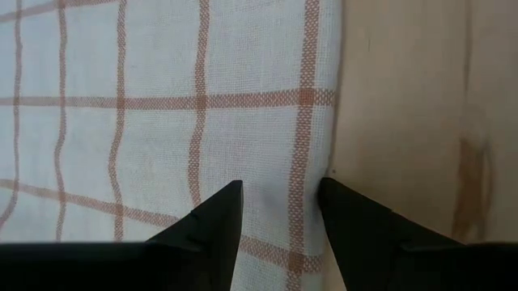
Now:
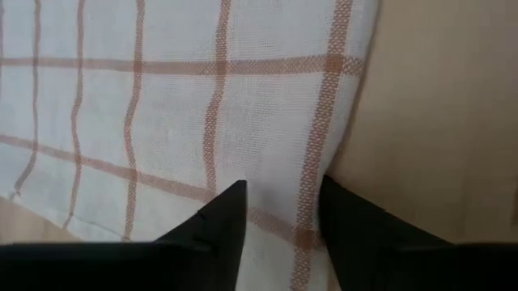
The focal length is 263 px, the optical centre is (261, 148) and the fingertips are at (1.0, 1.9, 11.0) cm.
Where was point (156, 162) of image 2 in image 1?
[142, 196]
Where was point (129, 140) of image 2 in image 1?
[114, 175]
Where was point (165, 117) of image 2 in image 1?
[149, 152]
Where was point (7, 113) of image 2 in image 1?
out of view
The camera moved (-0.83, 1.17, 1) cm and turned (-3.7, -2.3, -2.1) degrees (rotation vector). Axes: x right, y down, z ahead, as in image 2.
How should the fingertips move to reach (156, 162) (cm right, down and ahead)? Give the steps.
In image 1: (142, 196)
Lens distortion: too large to triangulate
Estimated depth ≈ 13.3 cm
Right of the camera = (x − centre x) × depth / focal length = (156 − 261) × 13.3 / 263 = -5.3 cm
Down from the camera = (y − centre y) × depth / focal length = (162 − 148) × 13.3 / 263 = 0.7 cm
Offset = (right, down, depth) − fingertips = (-5.3, 0.7, 13.3) − (1.0, 1.9, 11.0) = (-6.3, -1.2, 2.3) cm
Would closing now pinch that exact spot? no
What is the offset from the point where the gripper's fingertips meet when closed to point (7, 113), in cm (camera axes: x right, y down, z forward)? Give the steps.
In image 1: out of view, so can't triangulate
Estimated depth ≈ 21.5 cm
Right of the camera ≈ -21.0 cm
Down from the camera ≈ -2.9 cm
Offset = (right, down, depth) − fingertips = (-21.0, -2.9, 21.5) − (1.0, 1.9, 11.0) = (-22.0, -4.8, 10.5) cm
Would closing now pinch that exact spot? no
